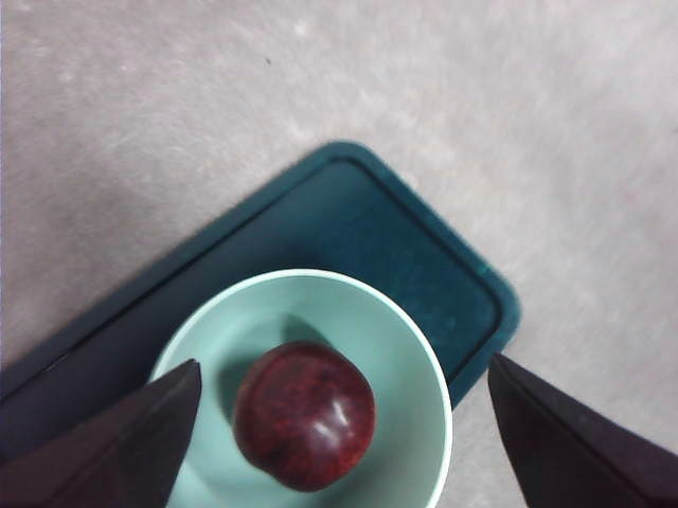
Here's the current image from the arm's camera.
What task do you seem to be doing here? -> Placing or picking up a fruit
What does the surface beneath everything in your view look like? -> A plain, mottled grey surface
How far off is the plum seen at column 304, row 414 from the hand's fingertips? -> 0.082 m
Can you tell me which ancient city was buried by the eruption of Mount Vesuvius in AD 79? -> Pompeii was buried by the eruption of Mount Vesuvius in AD 79.
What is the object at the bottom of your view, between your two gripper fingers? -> A dark red, plum-like fruit in a pale green bowl
